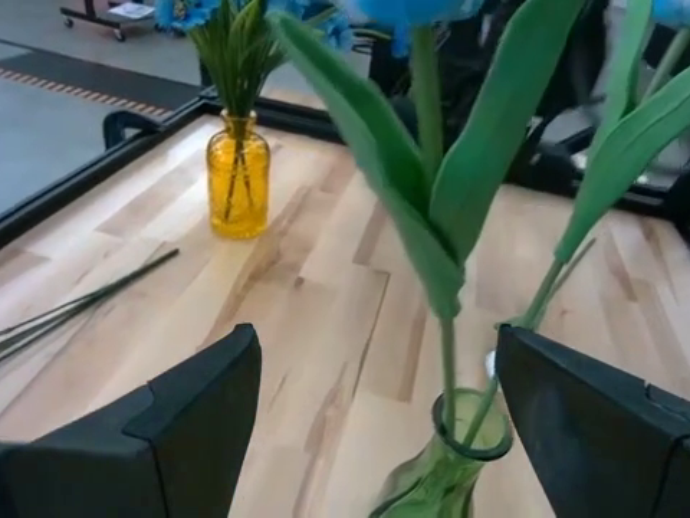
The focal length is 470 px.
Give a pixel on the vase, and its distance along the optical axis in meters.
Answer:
[453, 446], 0.197 meters

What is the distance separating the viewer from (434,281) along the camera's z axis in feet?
0.44

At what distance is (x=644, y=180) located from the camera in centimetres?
69.4

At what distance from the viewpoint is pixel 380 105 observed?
0.11 m

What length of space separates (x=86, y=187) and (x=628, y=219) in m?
0.71

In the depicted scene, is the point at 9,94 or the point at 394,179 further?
the point at 9,94

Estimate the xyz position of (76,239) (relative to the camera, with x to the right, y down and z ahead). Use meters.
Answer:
(-0.270, -0.020, 0.463)

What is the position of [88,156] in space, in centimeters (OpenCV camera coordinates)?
(-125.2, -50.1, 224.6)

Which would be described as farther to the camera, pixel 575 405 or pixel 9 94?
pixel 9 94

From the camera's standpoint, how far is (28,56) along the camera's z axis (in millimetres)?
3163

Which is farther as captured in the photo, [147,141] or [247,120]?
[147,141]

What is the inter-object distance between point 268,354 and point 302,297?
0.251ft

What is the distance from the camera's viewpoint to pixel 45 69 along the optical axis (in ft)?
9.93

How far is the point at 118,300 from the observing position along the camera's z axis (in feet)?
1.33

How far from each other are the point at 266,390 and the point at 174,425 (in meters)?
0.30

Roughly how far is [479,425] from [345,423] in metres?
0.15

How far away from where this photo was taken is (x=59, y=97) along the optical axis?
2.74m

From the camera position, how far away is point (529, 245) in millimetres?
565
